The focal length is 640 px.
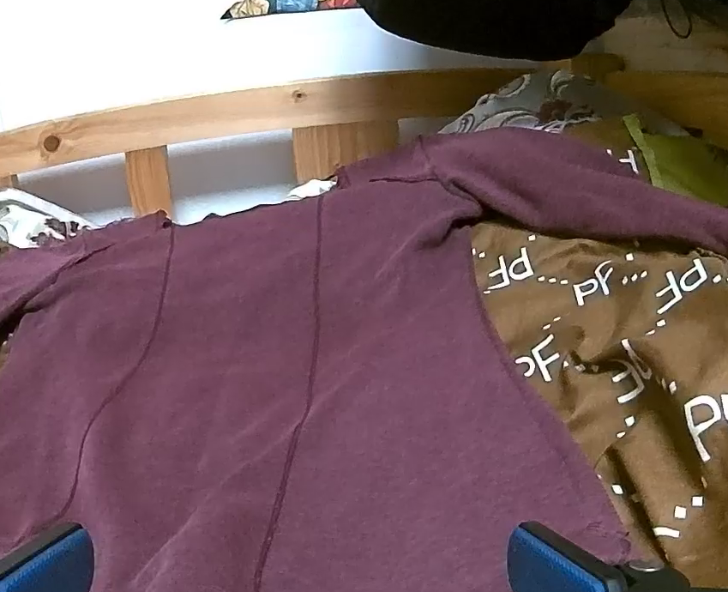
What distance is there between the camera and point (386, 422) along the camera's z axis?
0.325 metres

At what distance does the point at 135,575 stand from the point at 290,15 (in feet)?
2.226

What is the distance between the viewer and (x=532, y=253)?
0.430 meters

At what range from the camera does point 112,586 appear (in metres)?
0.231

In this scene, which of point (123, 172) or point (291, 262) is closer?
point (291, 262)

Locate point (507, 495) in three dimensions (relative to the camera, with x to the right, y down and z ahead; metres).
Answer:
(0.060, 0.081, 0.251)

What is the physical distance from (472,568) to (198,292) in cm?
32.1

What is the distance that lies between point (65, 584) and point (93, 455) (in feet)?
0.777

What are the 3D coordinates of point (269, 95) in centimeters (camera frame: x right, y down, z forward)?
(-10.2, -22.7, 69.2)

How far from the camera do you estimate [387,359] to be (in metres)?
0.375

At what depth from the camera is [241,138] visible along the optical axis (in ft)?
2.377

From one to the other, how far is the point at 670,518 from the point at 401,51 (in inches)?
26.61

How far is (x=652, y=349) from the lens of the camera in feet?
0.894

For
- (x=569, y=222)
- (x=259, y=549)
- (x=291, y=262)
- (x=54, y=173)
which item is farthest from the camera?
(x=54, y=173)

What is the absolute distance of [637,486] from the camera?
0.233 meters

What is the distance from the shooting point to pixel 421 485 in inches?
10.78

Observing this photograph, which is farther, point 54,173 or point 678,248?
point 54,173

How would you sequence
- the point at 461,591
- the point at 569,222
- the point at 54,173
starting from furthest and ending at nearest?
the point at 54,173, the point at 569,222, the point at 461,591

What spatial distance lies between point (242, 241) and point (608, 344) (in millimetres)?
309

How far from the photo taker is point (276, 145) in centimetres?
73.8

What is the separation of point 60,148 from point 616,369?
639 mm

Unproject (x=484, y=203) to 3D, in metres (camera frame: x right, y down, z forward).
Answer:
(0.091, -0.071, 0.478)

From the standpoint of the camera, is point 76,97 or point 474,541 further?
point 76,97
